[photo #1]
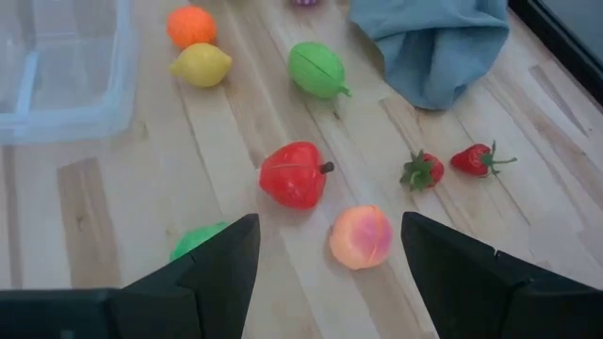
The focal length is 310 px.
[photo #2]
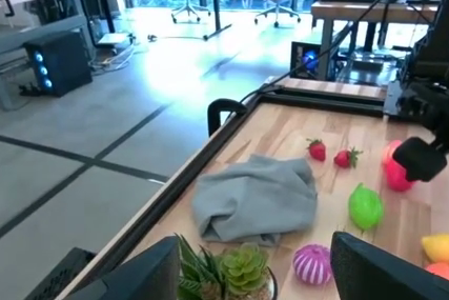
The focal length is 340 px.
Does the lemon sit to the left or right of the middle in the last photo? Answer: right
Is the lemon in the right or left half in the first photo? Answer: left
